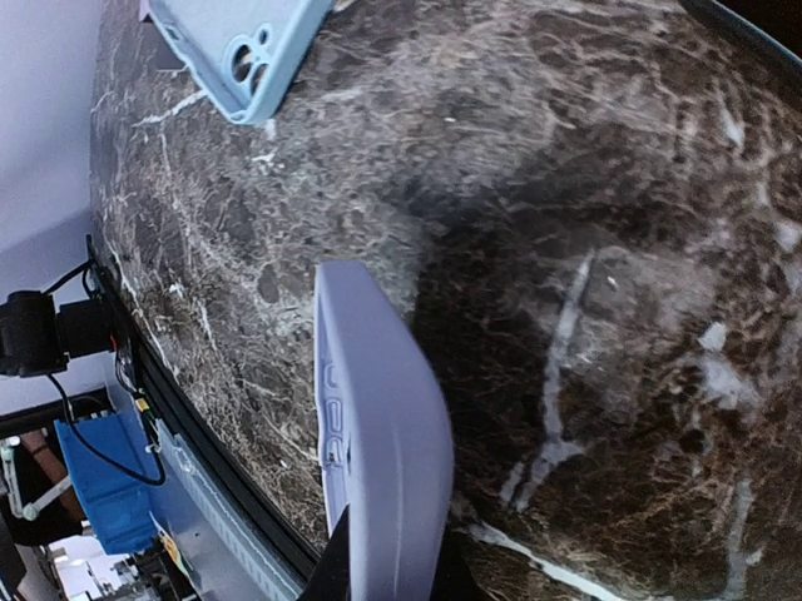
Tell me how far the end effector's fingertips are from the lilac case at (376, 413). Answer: About 2.0 inches from the lilac case at (376, 413).
